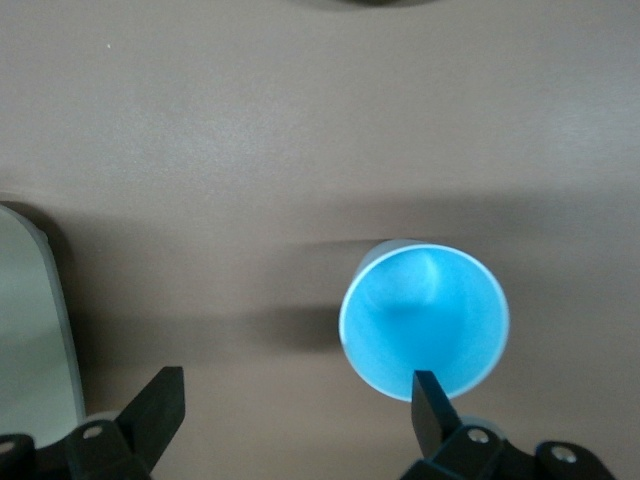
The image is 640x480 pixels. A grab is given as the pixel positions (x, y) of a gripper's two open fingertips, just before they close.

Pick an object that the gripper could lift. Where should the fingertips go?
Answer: [[341, 355], [444, 224]]

